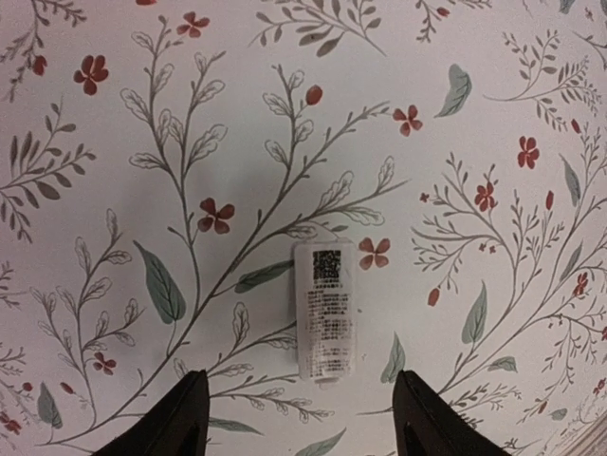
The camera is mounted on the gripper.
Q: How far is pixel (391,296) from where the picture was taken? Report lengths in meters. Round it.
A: 0.13 meters
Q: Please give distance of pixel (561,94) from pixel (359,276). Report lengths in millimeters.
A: 150 millimeters
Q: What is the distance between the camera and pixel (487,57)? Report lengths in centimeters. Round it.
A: 12 centimeters
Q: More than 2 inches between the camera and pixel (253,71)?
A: yes
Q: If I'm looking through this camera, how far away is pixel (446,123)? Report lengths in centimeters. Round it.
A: 12 centimeters
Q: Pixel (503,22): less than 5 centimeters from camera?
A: no
